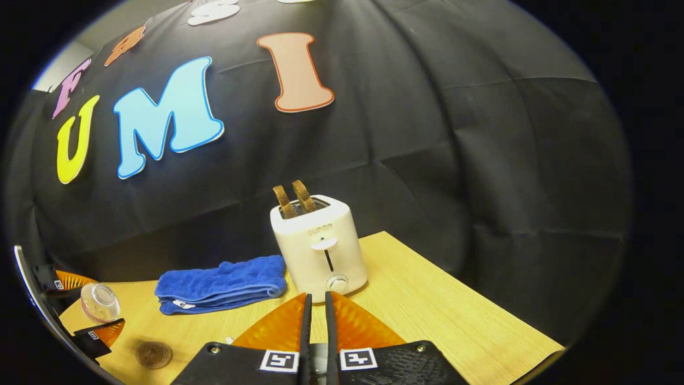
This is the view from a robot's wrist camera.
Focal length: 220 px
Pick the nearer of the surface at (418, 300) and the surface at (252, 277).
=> The surface at (418, 300).
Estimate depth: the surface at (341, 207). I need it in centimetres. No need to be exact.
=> 32 centimeters.
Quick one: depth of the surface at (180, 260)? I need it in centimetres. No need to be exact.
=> 43 centimeters.
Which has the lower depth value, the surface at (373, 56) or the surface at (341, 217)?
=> The surface at (341, 217).
